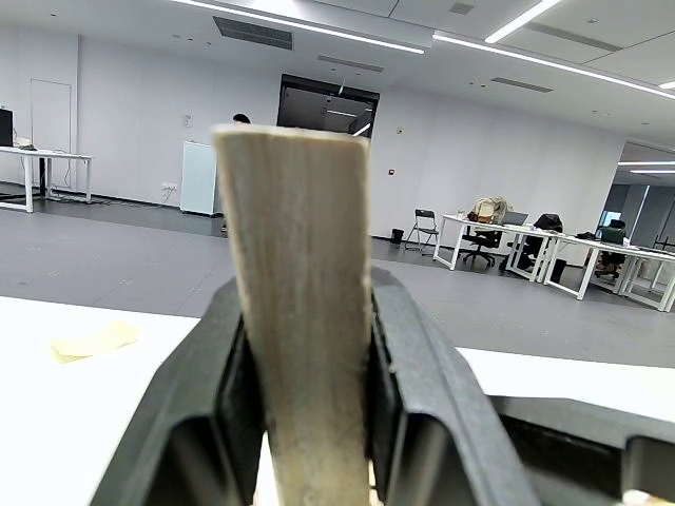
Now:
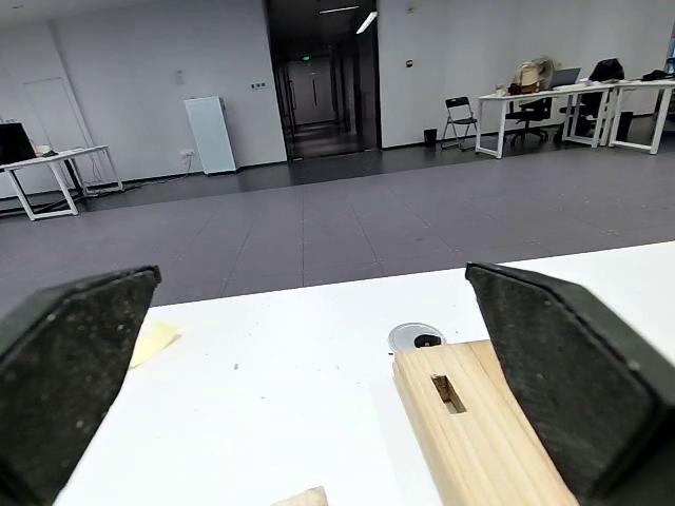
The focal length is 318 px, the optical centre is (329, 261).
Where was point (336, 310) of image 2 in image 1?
hidden
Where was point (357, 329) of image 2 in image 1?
hidden
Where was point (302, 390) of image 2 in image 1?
hidden
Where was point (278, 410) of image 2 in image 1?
hidden
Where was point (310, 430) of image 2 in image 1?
hidden
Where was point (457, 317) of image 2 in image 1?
hidden
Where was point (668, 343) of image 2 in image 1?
hidden
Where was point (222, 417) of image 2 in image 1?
hidden
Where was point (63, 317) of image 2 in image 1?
on the gripper
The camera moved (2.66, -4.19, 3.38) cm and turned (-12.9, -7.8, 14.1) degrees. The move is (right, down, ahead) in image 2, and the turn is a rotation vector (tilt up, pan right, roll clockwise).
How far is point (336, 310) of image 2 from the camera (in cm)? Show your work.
Match in image 1: hidden, so can't triangulate
Depth ~ 40.5 cm
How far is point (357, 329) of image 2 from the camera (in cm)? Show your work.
Match in image 1: hidden, so can't triangulate
Depth ~ 36.6 cm
